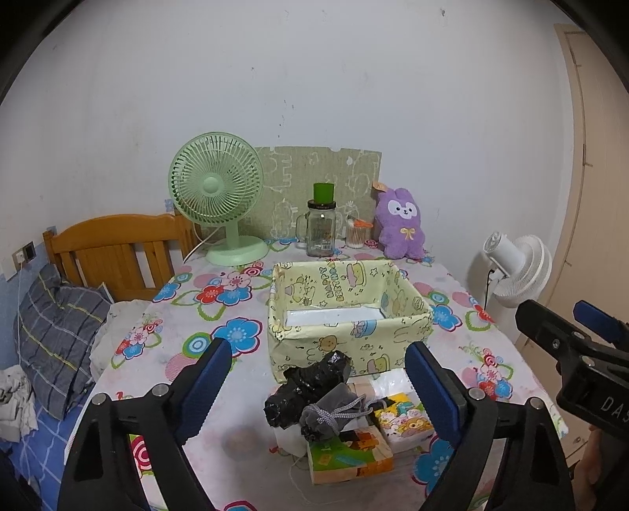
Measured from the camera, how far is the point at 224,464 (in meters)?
0.182

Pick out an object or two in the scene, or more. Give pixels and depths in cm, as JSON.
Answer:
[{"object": "green desk fan", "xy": [216, 192], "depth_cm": 44.5}, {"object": "wooden chair", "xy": [113, 252], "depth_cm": 67.7}, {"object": "pale yellow fabric bin", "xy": [349, 315], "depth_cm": 40.0}, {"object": "purple plush bunny", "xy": [400, 224], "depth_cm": 61.7}, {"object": "green lid", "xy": [324, 192], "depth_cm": 56.2}, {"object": "grey drawstring pouch", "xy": [334, 409], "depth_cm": 19.0}]

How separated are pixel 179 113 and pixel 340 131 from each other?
49.5 centimetres

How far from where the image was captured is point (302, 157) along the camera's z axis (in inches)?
24.96

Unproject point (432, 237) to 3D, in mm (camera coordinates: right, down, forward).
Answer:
(405, -131, 774)

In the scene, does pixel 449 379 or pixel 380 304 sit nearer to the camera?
pixel 449 379

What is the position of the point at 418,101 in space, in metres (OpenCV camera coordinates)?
(0.309, -0.531, 0.551)

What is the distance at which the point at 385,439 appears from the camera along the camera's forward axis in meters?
0.186

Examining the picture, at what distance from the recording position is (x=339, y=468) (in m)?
0.153

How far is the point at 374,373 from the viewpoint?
0.299m

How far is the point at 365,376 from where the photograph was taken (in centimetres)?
29.5

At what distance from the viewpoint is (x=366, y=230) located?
2.216 feet

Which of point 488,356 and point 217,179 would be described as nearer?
point 488,356

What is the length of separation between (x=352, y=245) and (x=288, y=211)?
215mm

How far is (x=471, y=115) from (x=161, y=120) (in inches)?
39.79

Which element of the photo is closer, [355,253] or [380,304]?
[380,304]

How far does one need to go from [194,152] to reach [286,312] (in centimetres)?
37.1

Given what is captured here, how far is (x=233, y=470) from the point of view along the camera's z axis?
0.581 ft
